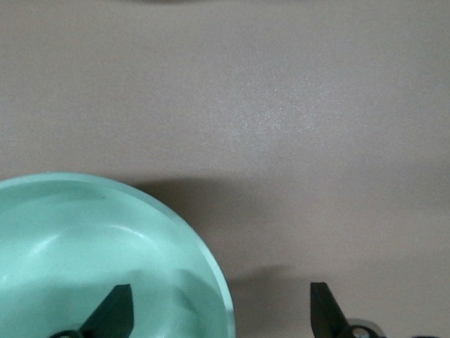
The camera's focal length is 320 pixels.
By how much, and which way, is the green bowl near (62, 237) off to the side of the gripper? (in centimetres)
Left: 8.1 centimetres.
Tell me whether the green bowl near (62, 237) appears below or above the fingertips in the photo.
Above.
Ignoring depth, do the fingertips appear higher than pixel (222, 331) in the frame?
Yes.
